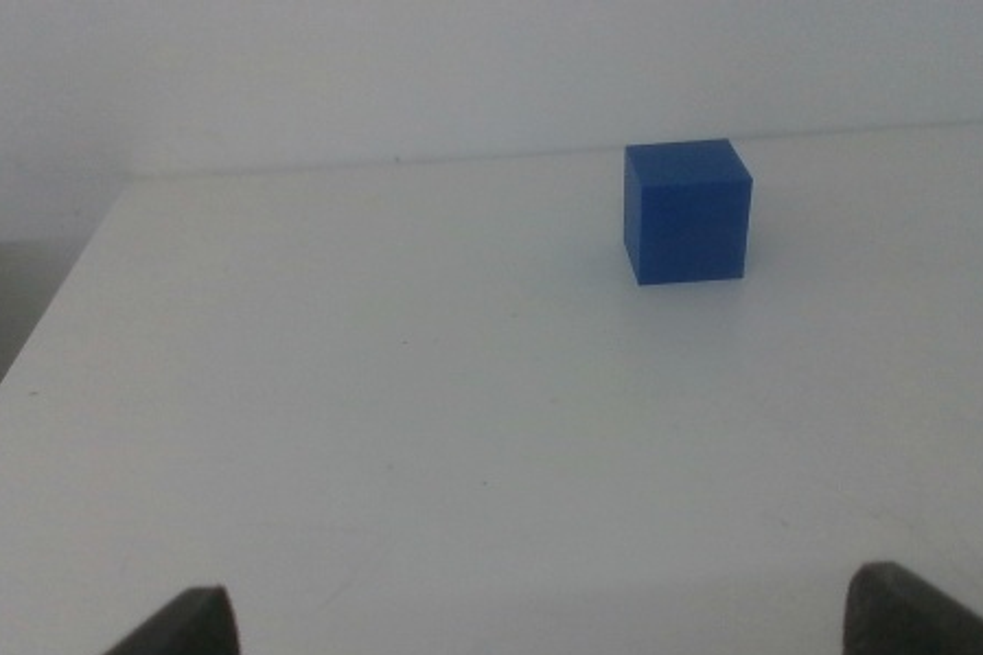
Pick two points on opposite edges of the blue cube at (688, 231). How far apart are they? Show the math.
Real size: about 6.4 cm
Edges: (688, 143), (688, 281)
Size in the image = 281 - 143 = 138 px
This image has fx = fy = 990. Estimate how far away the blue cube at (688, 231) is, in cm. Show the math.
Depth = focal length * real size / size in the image = 990 * 6.4 / 138 = 45.9 cm
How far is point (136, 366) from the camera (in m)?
0.438
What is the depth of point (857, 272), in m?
0.474
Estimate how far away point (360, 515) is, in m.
0.351
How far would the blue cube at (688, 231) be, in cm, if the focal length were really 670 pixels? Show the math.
Depth = focal length * real size / size in the image = 670 * 6.4 / 138 = 31.1 cm
